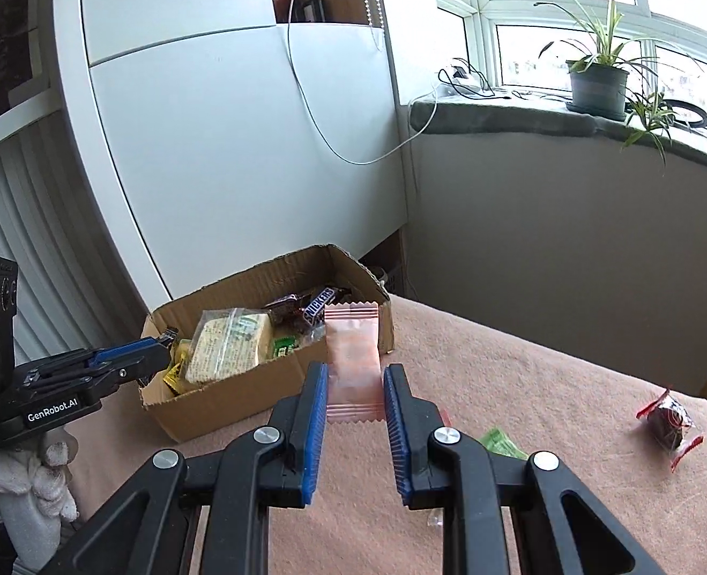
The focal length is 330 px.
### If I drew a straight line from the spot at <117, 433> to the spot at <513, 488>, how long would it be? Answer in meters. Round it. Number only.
0.40

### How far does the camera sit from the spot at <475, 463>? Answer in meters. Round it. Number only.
0.06

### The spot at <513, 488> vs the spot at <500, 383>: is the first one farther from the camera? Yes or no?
no

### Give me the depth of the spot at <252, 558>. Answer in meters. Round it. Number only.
0.04

